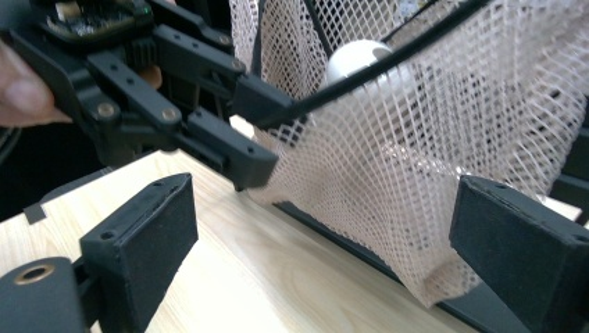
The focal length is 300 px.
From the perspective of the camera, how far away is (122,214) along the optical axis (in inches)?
2.78

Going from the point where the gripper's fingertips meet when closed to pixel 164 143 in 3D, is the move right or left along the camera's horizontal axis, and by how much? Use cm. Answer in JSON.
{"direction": "left", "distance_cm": 6.2}

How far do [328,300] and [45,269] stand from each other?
0.301m

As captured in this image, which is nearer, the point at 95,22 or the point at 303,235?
the point at 95,22

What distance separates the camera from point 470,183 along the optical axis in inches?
3.13

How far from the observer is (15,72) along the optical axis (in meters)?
0.118

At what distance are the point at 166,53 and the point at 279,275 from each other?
10.60 inches

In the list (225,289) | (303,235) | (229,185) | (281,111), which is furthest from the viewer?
(229,185)

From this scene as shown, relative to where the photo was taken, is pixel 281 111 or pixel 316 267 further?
pixel 316 267

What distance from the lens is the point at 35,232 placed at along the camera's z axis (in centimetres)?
41.5

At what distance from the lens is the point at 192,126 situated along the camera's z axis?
0.121m

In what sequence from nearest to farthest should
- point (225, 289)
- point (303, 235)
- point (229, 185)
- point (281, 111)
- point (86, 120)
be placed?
1. point (86, 120)
2. point (281, 111)
3. point (225, 289)
4. point (303, 235)
5. point (229, 185)

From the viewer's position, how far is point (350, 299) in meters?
0.318

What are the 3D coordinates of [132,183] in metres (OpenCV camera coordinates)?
(-0.262, 0.029, 0.489)

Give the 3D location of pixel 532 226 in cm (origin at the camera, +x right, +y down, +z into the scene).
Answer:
(4.9, 1.2, 6.1)

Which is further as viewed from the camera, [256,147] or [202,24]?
[202,24]

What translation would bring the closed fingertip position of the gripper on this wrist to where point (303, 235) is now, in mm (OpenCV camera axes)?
(3, 82, 276)

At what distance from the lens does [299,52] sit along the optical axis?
0.239 meters

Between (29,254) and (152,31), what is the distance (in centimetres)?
40.1

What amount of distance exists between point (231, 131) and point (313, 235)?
288 mm

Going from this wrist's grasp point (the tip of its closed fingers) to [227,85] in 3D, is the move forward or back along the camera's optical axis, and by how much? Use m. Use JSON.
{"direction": "forward", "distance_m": 0.045}

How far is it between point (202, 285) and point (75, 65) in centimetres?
28.2

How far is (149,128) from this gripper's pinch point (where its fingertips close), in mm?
70

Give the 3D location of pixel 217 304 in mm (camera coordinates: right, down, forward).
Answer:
(-82, 148, 321)

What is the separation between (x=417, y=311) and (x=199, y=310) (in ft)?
0.739

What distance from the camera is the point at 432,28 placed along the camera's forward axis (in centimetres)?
12.8

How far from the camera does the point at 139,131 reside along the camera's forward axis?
118mm
